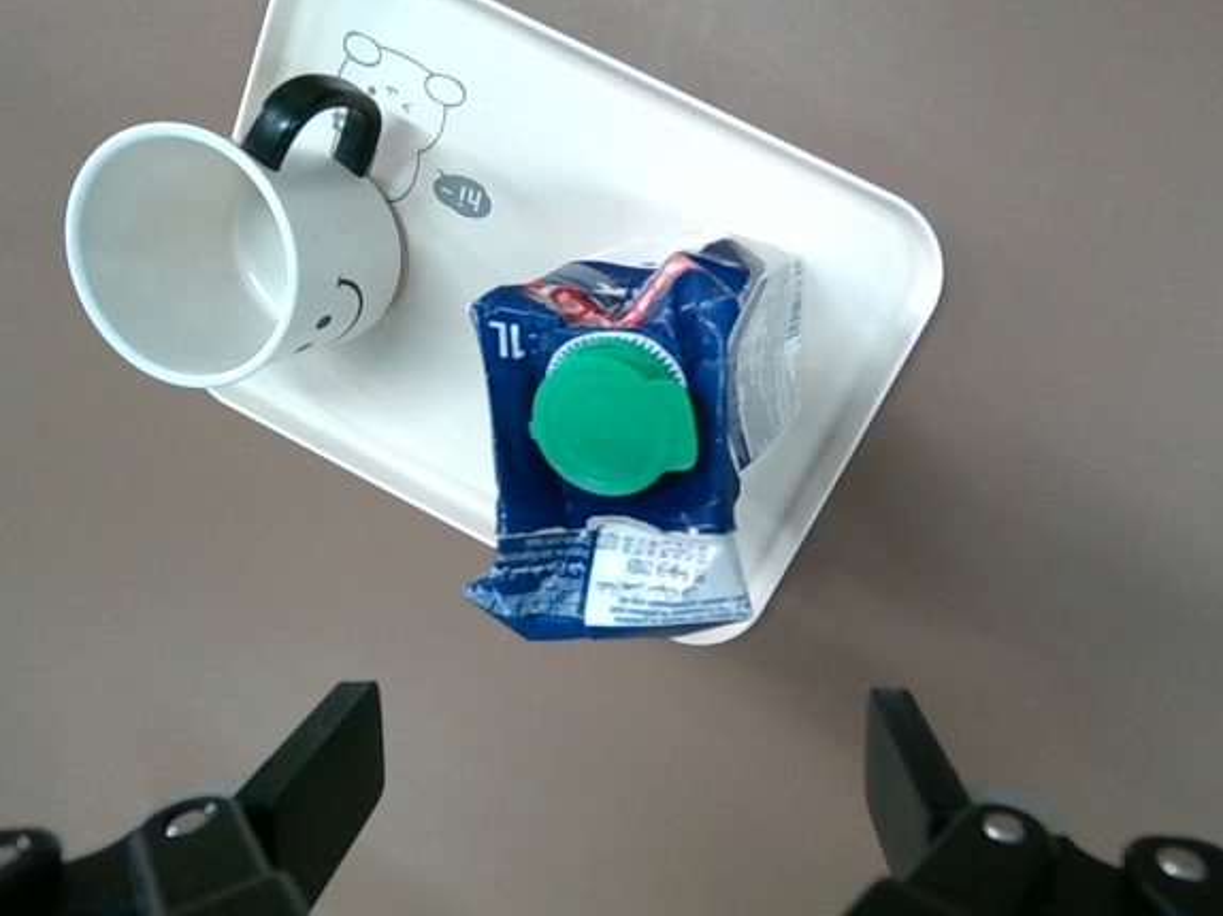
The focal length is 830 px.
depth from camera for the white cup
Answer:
0.368 metres
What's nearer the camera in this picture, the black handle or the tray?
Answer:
the black handle
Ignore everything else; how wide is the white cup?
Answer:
0.083 metres
